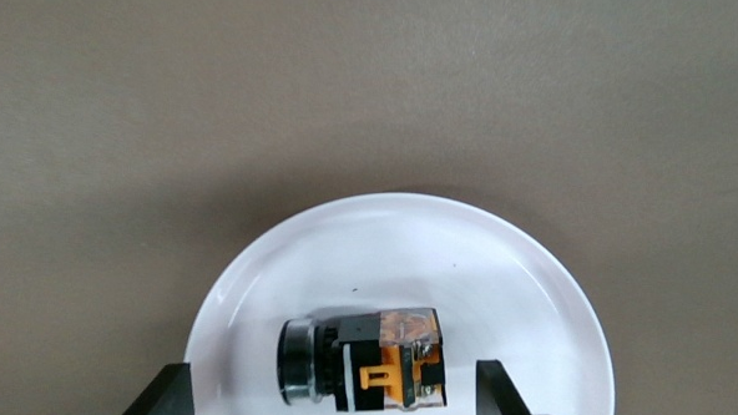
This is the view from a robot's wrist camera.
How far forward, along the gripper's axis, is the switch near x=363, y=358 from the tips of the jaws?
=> 2.5 centimeters
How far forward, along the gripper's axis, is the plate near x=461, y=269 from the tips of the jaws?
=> 5.0 centimeters
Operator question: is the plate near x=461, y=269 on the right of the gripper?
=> Yes
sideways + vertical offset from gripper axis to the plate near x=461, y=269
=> Right 5.4 centimeters, up 2.1 centimeters
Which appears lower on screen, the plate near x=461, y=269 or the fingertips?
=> The fingertips
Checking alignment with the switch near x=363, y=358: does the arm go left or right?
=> Right
